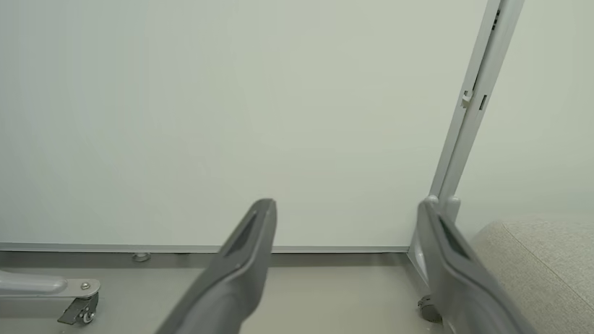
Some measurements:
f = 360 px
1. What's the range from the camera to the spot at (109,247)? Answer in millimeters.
About 788 mm.
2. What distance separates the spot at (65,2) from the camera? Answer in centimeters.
The depth is 60.2 cm.
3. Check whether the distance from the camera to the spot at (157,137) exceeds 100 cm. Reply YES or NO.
NO
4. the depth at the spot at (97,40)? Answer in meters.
That's 0.630 m.
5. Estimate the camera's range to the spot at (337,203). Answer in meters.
The spot at (337,203) sits about 0.819 m away.
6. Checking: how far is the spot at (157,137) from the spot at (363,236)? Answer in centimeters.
Approximately 51.1 cm.
